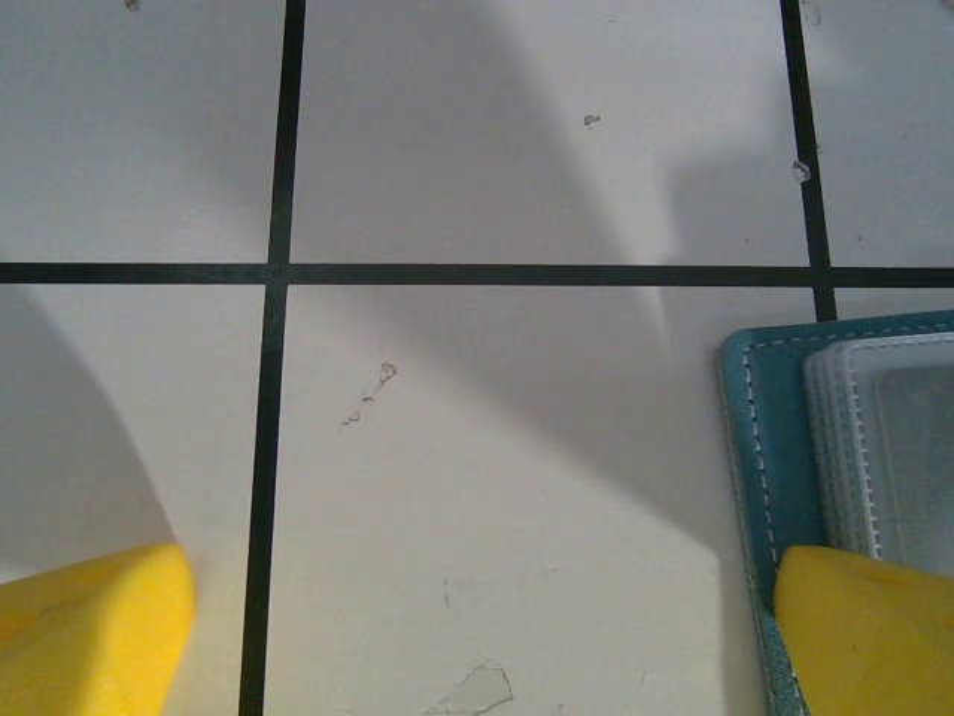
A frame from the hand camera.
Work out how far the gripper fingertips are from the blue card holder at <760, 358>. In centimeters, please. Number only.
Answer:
6.0
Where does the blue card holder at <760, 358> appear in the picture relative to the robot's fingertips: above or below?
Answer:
above
